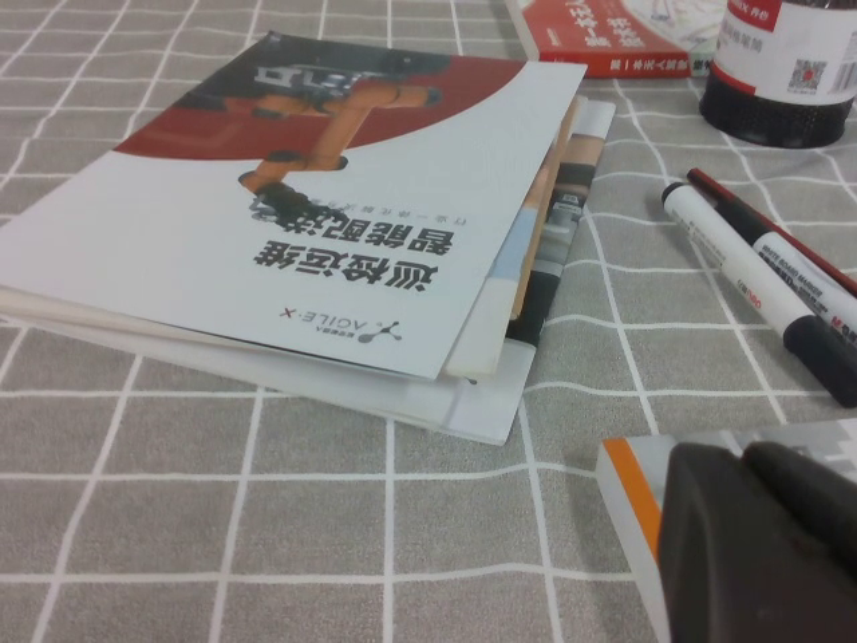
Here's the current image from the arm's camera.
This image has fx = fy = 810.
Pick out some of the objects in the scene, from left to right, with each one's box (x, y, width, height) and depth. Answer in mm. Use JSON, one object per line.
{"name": "red book", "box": [506, 0, 221, 78], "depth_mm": 545}
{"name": "marker pen", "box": [661, 184, 196, 225], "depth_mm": 316}
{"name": "black plastic jar", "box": [700, 0, 157, 149], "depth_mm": 441}

